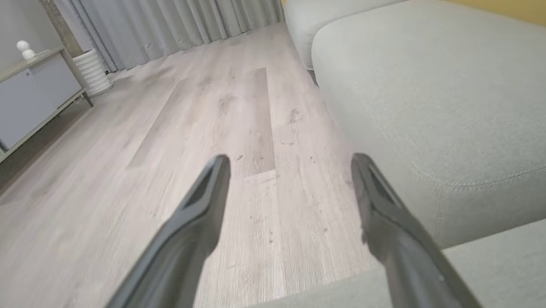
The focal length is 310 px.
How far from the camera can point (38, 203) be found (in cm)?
149.6

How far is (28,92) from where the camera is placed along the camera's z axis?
1962mm

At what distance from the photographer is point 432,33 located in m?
0.843

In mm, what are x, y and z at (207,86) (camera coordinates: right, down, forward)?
(-457, -480, 2187)

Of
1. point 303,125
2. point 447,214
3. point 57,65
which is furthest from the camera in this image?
point 57,65

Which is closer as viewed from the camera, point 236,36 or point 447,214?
point 447,214

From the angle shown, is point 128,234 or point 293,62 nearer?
point 128,234

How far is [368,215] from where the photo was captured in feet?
0.277

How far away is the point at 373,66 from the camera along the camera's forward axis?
31.57 inches

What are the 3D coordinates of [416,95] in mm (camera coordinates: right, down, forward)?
(300, -122, 619)

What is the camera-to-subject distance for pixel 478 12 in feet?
3.026

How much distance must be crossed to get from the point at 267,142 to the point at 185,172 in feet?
1.219

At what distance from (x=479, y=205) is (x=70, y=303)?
1097 mm

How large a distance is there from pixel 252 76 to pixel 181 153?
84.3 cm

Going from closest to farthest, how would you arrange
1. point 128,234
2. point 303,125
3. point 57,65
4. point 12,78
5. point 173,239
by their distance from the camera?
1. point 173,239
2. point 128,234
3. point 303,125
4. point 12,78
5. point 57,65

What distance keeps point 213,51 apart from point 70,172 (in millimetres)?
1772

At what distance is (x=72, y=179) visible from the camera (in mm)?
1598

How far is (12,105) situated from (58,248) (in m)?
1.170

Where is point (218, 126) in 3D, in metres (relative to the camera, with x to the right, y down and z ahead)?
(-0.282, -0.142, 1.612)

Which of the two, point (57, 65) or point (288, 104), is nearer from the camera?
point (288, 104)

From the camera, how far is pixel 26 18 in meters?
2.511

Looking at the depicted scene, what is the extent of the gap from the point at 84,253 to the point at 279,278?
29.15 inches

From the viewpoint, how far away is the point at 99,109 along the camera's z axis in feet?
8.041
